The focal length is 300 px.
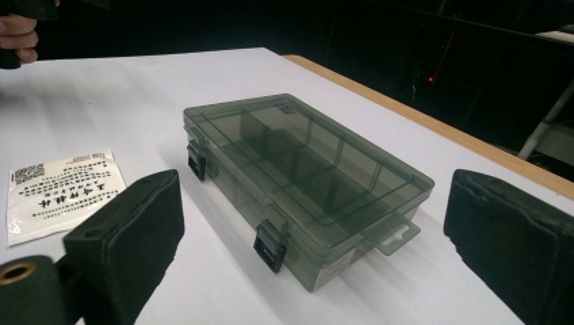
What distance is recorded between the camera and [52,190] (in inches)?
9.44

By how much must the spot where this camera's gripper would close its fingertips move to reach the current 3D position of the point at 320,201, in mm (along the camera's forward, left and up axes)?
(146, -21, -27)

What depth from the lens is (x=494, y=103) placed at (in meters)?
1.487

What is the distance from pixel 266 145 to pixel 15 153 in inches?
9.29

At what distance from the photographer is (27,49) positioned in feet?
1.074

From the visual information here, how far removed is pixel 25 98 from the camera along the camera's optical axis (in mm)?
360

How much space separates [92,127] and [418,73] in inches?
73.96

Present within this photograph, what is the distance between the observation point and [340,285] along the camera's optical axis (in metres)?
0.205

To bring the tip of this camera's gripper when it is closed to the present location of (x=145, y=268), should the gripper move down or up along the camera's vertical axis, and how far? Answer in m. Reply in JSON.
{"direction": "down", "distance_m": 0.018}

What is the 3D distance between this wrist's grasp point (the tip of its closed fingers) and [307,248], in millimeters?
76

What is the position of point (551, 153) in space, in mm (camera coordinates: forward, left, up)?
(1335, -1211, 40)

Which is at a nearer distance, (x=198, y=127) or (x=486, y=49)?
(x=198, y=127)

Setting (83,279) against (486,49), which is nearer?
(83,279)

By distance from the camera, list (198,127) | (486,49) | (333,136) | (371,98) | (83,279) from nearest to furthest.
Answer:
1. (83,279)
2. (198,127)
3. (333,136)
4. (371,98)
5. (486,49)

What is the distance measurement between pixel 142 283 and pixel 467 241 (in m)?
0.082

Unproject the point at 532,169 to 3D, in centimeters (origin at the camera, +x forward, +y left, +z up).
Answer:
(41.0, -34.5, -1.1)

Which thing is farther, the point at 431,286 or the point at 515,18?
the point at 515,18

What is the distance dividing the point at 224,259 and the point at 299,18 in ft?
3.738

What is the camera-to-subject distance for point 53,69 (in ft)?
1.437

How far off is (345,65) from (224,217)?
5.153ft

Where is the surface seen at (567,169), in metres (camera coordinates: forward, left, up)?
(1.453, -1.397, -0.038)

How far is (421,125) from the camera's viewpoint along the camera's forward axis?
1.601 ft

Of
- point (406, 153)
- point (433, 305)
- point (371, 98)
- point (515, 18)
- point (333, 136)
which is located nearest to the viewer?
point (433, 305)

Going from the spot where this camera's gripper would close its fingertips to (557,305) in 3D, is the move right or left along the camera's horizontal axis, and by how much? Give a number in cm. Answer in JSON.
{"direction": "right", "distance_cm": 4.4}

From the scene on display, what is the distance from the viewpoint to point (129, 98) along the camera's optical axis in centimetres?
39.8

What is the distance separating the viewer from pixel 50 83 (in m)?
0.403

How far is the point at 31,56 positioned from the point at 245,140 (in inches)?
10.29
